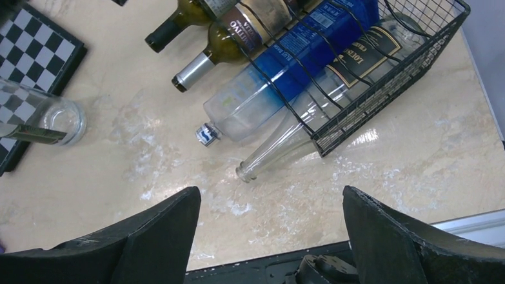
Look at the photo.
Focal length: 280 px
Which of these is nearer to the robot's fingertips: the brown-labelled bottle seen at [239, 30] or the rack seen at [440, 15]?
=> It would be the brown-labelled bottle.
